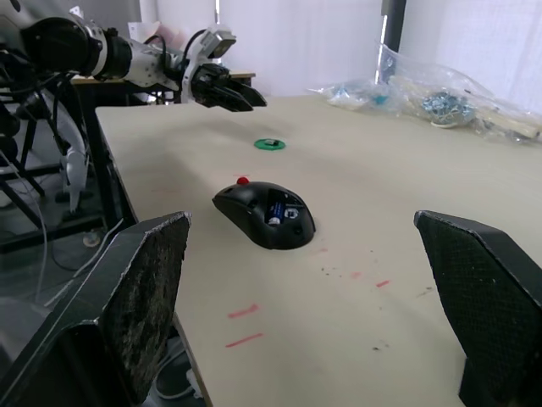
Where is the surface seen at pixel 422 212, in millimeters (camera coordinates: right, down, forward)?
(46, 3, 103)

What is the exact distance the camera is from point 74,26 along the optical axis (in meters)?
0.359

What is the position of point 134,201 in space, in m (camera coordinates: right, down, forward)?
(-0.142, 0.000, 0.341)

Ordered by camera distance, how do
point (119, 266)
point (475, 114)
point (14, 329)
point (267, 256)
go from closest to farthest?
point (119, 266) → point (267, 256) → point (14, 329) → point (475, 114)

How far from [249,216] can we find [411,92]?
634 mm

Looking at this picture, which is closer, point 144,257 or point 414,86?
point 144,257

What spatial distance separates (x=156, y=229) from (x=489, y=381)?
80mm

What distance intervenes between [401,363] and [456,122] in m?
0.637

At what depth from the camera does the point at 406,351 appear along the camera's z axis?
18.4 centimetres

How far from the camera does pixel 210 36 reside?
0.463 metres

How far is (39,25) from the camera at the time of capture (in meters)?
0.339

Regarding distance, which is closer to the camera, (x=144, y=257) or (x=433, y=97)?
(x=144, y=257)

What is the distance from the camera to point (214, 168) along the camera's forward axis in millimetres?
430

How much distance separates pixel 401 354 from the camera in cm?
18.1

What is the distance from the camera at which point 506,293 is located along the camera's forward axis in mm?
65

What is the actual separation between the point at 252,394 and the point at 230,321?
1.93 inches

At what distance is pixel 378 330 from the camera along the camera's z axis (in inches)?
7.77

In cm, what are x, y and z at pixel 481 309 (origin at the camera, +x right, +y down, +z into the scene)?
(4.6, 2.4, 7.2)

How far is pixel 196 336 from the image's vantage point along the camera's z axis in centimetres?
19.0

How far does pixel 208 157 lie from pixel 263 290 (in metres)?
0.277

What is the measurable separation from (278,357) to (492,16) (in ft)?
3.552

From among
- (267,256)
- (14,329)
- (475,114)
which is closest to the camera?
(267,256)
